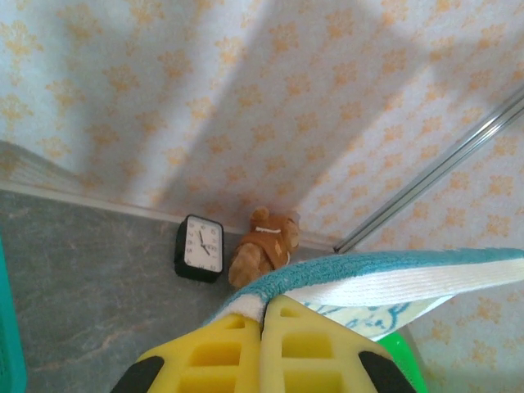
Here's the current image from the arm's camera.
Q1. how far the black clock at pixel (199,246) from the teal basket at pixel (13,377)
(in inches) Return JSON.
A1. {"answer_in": 15.7}

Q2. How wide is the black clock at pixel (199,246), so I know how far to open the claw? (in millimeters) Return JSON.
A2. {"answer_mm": 110}

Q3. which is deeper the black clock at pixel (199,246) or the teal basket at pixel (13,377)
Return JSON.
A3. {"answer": "black clock"}

